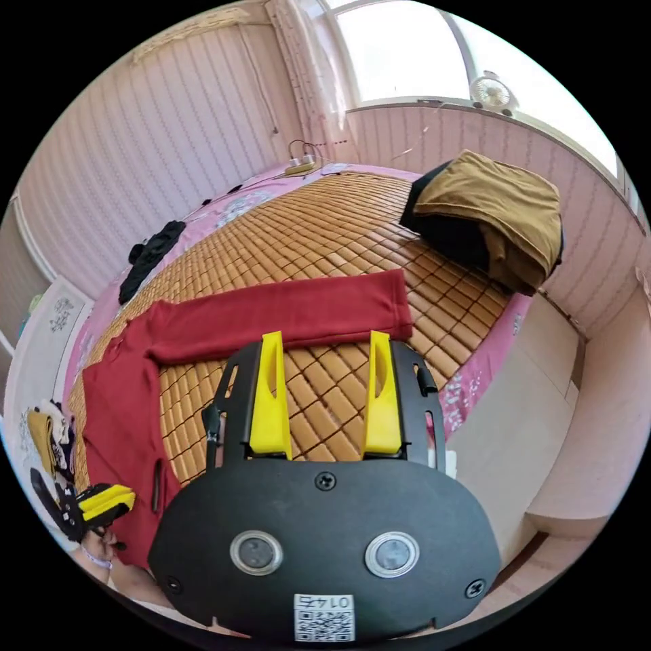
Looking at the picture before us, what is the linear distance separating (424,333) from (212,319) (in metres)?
0.36

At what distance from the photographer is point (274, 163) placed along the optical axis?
1415 millimetres

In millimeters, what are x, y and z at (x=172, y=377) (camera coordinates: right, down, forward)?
(-292, 86, 285)

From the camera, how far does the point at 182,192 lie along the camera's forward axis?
111.9 centimetres

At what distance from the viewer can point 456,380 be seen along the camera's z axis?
0.20 metres

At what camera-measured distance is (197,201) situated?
4.117ft

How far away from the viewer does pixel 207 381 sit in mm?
260

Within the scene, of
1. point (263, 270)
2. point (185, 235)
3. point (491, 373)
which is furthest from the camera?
point (185, 235)

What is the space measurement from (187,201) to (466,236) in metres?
2.04

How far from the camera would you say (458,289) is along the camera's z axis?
0.26 m

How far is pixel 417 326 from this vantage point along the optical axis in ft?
0.79

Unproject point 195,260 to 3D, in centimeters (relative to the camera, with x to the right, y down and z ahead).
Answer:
(-45.1, -24.5, 53.8)

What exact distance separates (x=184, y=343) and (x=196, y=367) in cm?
7.4

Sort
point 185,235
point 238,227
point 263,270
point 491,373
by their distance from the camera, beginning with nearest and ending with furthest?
point 491,373 → point 263,270 → point 238,227 → point 185,235

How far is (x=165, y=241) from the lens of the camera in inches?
31.03

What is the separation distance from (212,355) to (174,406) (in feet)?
0.39

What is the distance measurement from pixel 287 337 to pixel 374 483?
23.7 centimetres

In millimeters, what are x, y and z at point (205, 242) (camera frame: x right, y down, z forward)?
(-481, -355, 616)

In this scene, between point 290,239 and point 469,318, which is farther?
point 290,239

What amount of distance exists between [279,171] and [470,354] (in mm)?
1704

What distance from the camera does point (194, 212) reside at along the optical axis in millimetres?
1105

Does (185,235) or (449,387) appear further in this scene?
(185,235)

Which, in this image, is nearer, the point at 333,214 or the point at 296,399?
the point at 296,399
